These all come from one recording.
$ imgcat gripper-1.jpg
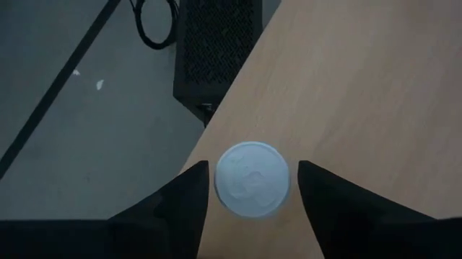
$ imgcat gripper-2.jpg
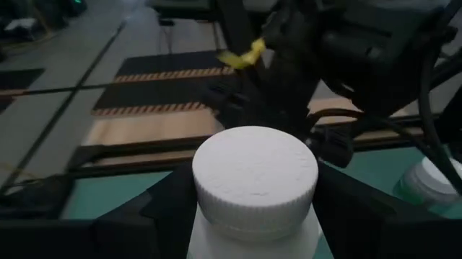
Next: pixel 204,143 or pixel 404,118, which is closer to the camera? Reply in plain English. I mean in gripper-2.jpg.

It's pixel 204,143.

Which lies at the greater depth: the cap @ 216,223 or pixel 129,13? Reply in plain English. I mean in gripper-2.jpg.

Pixel 129,13 sits farther back.

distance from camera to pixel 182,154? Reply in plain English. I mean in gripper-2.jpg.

The camera is 467 millimeters from pixel 182,154.

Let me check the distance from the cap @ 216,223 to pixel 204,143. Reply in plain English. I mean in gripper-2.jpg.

They're about 34 millimeters apart.

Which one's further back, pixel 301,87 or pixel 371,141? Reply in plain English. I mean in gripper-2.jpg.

I'd go with pixel 371,141.

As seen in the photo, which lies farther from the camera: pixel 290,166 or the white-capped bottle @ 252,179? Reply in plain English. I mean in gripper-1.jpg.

Pixel 290,166, by depth.

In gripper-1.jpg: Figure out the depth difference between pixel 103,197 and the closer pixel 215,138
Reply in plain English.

Around 1048 millimeters, I think.

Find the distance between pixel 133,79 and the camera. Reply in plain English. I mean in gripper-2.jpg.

2313 millimeters from the camera.

